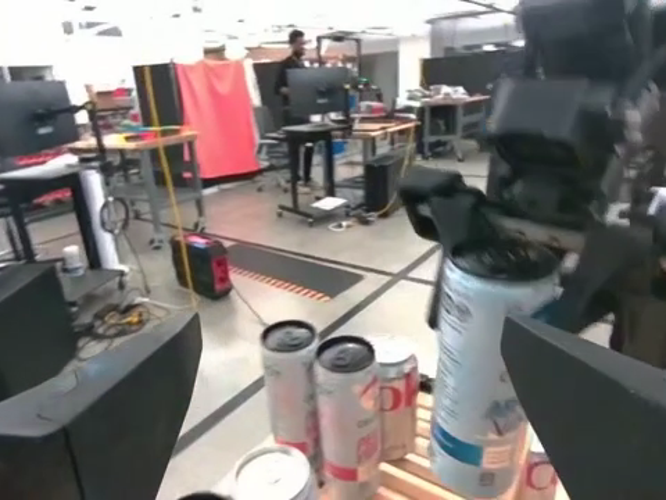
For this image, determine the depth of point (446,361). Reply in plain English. Roughly 0.26 metres.
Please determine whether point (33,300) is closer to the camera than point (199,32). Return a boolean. True
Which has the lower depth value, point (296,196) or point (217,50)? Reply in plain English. Point (296,196) is nearer the lens.
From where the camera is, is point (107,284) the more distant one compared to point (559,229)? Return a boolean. True
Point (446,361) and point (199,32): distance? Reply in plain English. Straight line: 6.11 metres.
